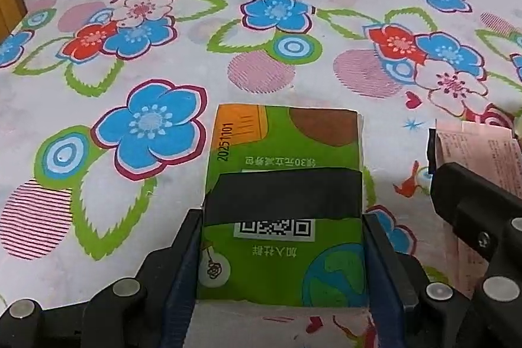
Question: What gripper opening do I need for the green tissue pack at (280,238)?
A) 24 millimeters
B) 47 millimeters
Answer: B) 47 millimeters

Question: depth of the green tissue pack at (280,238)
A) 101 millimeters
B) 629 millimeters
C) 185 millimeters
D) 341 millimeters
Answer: A) 101 millimeters

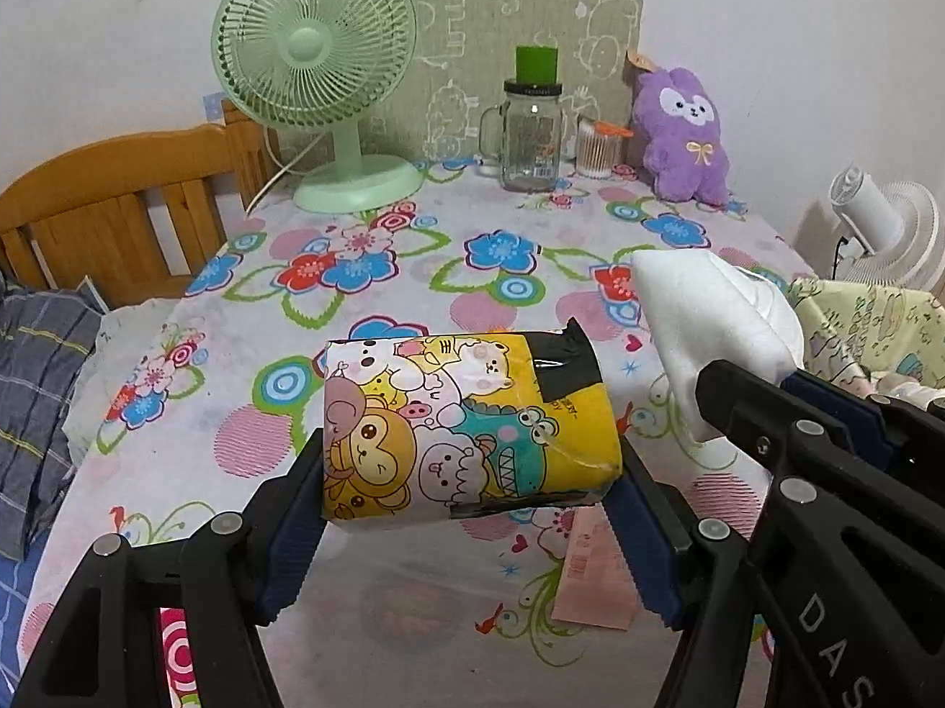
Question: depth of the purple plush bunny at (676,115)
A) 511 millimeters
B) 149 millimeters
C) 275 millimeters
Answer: A) 511 millimeters

